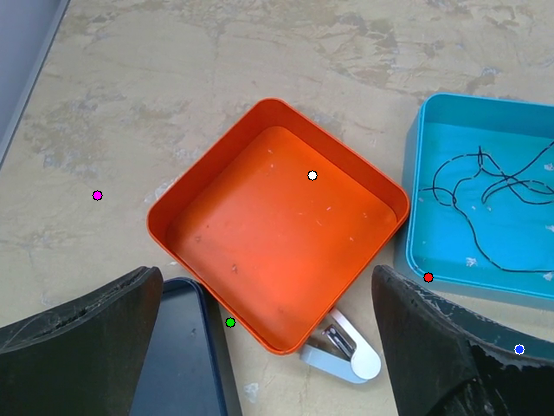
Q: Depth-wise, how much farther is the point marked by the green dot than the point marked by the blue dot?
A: 29.9 cm
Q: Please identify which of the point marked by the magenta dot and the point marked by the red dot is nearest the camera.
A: the point marked by the red dot
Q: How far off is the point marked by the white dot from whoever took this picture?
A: 40.6 cm
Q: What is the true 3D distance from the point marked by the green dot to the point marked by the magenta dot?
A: 20.8 cm
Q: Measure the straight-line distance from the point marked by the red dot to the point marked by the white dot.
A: 16.2 cm
